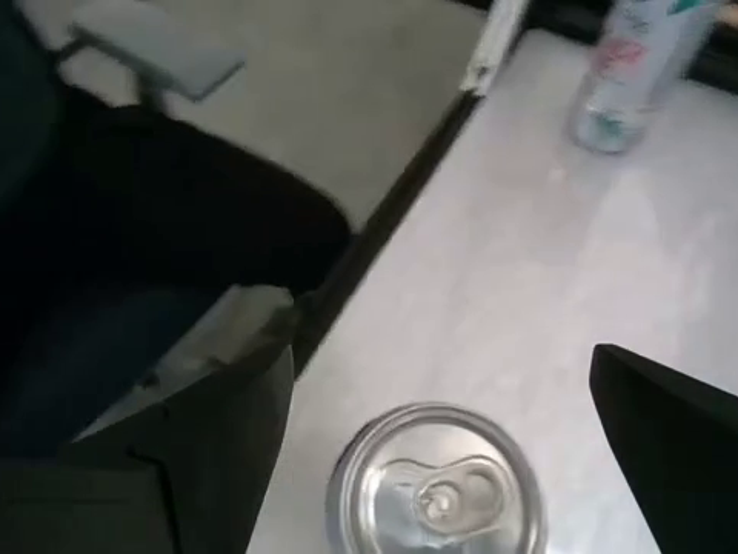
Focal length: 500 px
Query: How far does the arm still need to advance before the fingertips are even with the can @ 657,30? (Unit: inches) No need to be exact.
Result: 9
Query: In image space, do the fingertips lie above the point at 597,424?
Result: yes
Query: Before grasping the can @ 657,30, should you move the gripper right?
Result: yes
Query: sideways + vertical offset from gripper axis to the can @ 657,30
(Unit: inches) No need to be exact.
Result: right: 6, up: 4
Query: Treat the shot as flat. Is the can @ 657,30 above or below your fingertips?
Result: above
